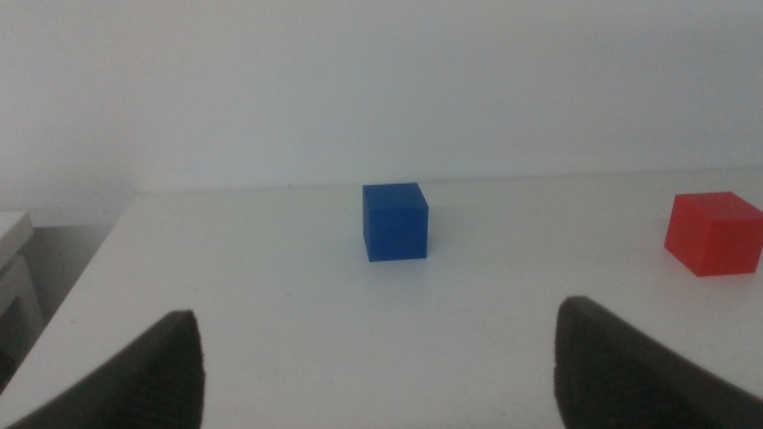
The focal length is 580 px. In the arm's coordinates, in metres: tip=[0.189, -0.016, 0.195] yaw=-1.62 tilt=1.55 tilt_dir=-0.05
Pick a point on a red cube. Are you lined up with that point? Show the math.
Red cube: at (717, 234)
Going straight down, the gripper lands: below the image
Offset right in the image: about 0.267 m
Offset up in the image: about 0.305 m
Image right, in the arm's axes = (cos(yaw), sin(yaw)) = (cos(-1.62), sin(-1.62)) = (-0.049, -0.999)
Image up, in the arm's axes = (-sin(yaw), cos(yaw)) = (0.999, -0.049)
Move = offset right * image right + offset up * image up = 0.267 * (-0.049, -0.999) + 0.305 * (0.999, -0.049) = (0.292, -0.282) m
Goal = tip + move = (0.189, -0.016) + (0.292, -0.282) = (0.481, -0.298) m
Distance to move = sqrt(0.292^2 + (-0.282)^2) = 0.406 m
Lined up (within 0.02 m)? 0.406 >= 0.02, so no
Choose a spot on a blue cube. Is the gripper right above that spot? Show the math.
Blue cube: at (394, 221)
Going straight down, the gripper lands: below the image
Offset right in the image: about 0.020 m
Offset up in the image: about 0.344 m
Image right, in the arm's axes = (cos(yaw), sin(yaw)) = (cos(-1.62), sin(-1.62)) = (-0.049, -0.999)
Image up, in the arm's axes = (-sin(yaw), cos(yaw)) = (0.999, -0.049)
Move = offset right * image right + offset up * image up = 0.020 * (-0.049, -0.999) + 0.344 * (0.999, -0.049) = (0.343, -0.037) m
Goal = tip + move = (0.189, -0.016) + (0.343, -0.037) = (0.532, -0.053) m
Distance to move = sqrt(0.343^2 + (-0.037)^2) = 0.345 m
Lined up (within 0.02 m)? 0.345 >= 0.02, so no
